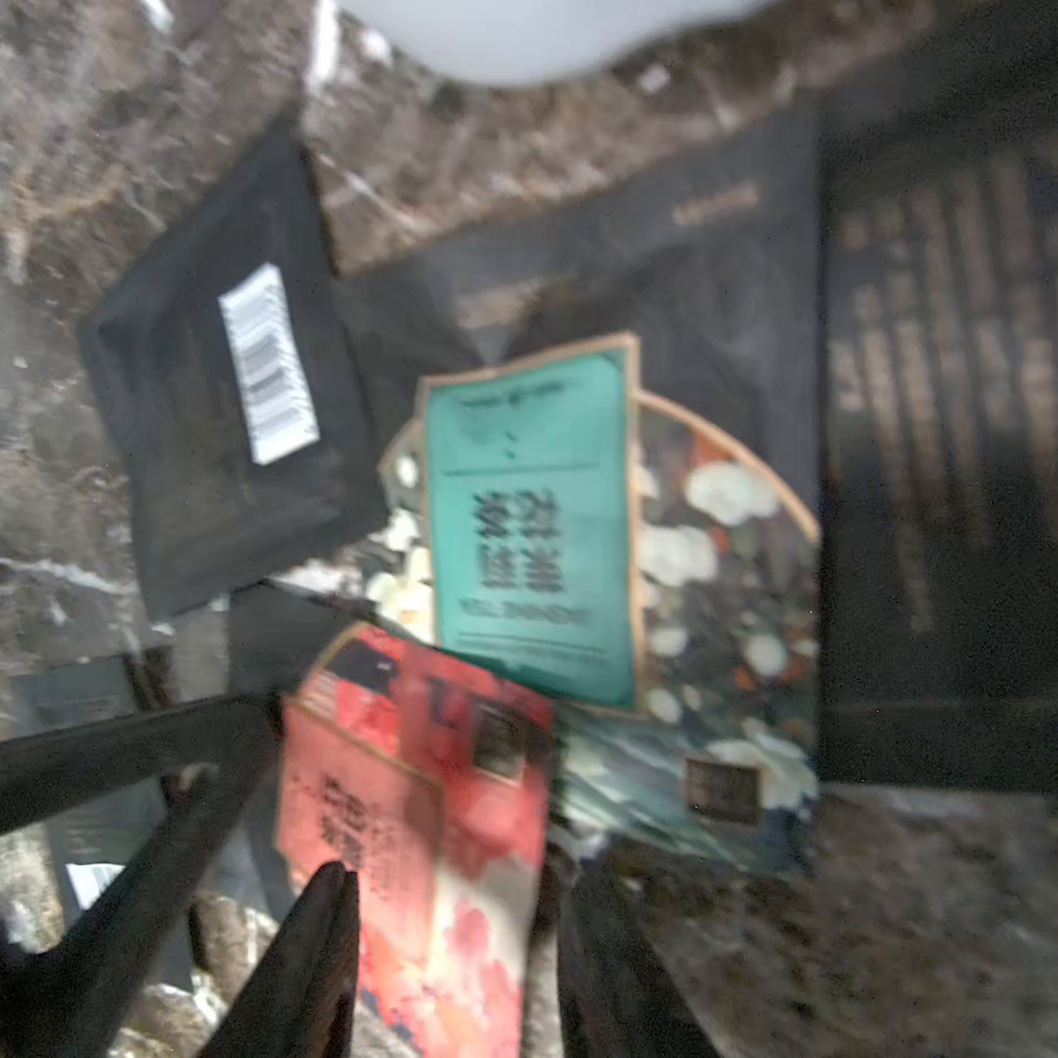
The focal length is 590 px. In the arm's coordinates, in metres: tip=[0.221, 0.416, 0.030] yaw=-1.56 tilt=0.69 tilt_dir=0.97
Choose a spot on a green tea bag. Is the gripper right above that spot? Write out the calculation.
Green tea bag: pixel (529, 532)
Spot straight below the gripper: (481, 851)
Error right in the picture ~ 0.009 m
Error up in the picture ~ 0.052 m
Picture right, in the arm's axes = (cos(yaw), sin(yaw)) = (cos(-1.56), sin(-1.56)) = (0.011, -1.000)
Picture up, in the arm's axes = (-sin(yaw), cos(yaw)) = (1.000, 0.011)
Move = error right * picture right + error up * picture up = 0.009 * (0.011, -1.000) + 0.052 * (1.000, 0.011) = (0.052, -0.008) m
Goal = tip + move = (0.221, 0.416) + (0.052, -0.008) = (0.273, 0.408) m
Length of the move = sqrt(0.052**2 + (-0.008)**2) = 0.053 m
Lined up (within 0.02 m)? 0.053 >= 0.02, so no
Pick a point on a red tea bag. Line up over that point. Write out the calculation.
Red tea bag: pixel (417, 779)
Spot straight below the gripper: (481, 851)
Error right in the picture ~ -0.014 m
Error up in the picture ~ 0.008 m
Picture right, in the arm's axes = (cos(yaw), sin(yaw)) = (cos(-1.56), sin(-1.56)) = (0.011, -1.000)
Picture up, in the arm's axes = (-sin(yaw), cos(yaw)) = (1.000, 0.011)
Move = error right * picture right + error up * picture up = -0.014 * (0.011, -1.000) + 0.008 * (1.000, 0.011) = (0.008, 0.014) m
Goal = tip + move = (0.221, 0.416) + (0.008, 0.014) = (0.229, 0.430) m
Length of the move = sqrt(0.008**2 + 0.014**2) = 0.016 m
Already lined up (within 0.02 m)? 0.016 < 0.02, so yes
